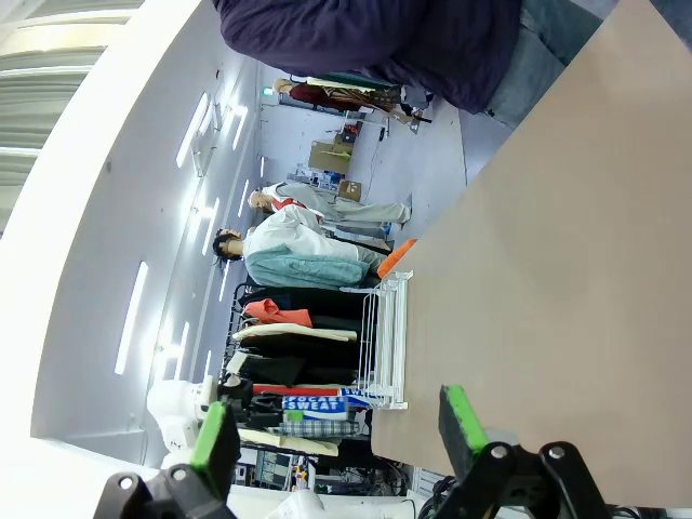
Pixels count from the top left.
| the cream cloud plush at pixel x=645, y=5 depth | cream cloud plush not found |
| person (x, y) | x=433, y=43 |
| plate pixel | can't see any plate |
